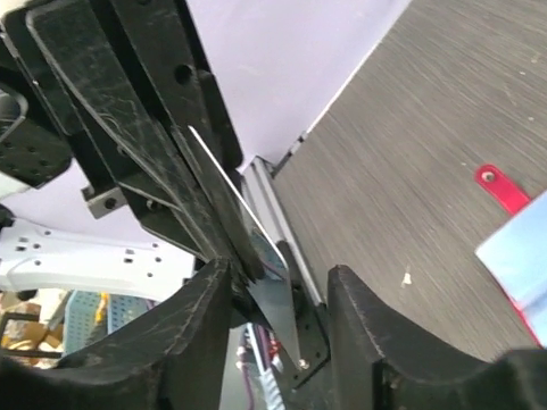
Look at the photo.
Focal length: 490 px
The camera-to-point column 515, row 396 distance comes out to 4 cm.
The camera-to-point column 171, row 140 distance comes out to 19 cm.
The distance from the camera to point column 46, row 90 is 20 cm.
